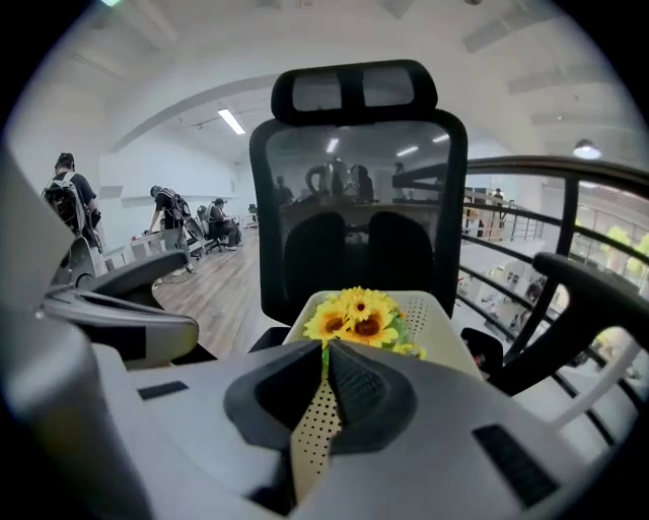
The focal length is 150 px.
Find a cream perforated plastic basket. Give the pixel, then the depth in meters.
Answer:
(446,323), 0.193 meters

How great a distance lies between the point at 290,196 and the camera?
320mm

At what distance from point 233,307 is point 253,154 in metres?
1.33

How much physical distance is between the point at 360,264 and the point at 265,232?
0.716 ft

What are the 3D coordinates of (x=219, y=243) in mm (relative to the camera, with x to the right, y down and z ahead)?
(-2349, -431, 3146)

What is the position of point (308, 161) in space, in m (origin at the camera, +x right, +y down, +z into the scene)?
(-0.030, -0.222, 0.308)

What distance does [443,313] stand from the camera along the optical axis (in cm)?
20.8

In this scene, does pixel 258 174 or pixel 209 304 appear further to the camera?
pixel 209 304

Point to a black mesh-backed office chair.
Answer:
(359, 183)

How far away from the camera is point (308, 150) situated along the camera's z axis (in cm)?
30.5

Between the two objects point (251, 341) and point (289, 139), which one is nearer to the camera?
point (289, 139)

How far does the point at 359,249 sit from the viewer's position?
0.30m

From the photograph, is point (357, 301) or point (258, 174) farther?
point (258, 174)

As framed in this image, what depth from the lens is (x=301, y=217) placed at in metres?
0.32

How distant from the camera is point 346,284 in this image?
31.9cm

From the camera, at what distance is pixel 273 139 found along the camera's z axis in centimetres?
31.2

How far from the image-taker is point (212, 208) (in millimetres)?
2778

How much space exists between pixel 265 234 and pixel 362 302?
9.81 inches

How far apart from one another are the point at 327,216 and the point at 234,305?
1389mm
